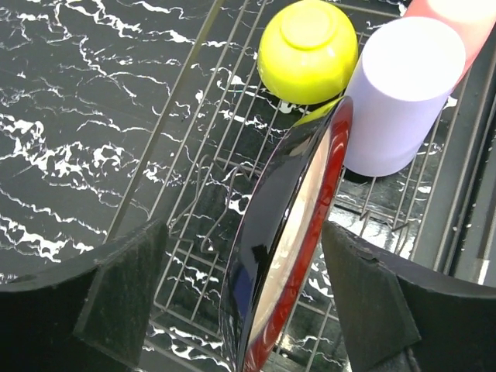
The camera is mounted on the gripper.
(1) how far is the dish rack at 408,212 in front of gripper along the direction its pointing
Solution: 10.1 centimetres from the fingertips.
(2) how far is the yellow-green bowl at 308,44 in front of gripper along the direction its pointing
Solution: 20.5 centimetres from the fingertips.
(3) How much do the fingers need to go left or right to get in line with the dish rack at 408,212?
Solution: Looks like 16.6 centimetres to the right.
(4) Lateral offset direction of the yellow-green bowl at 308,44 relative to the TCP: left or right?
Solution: Right, as far as I can tell.
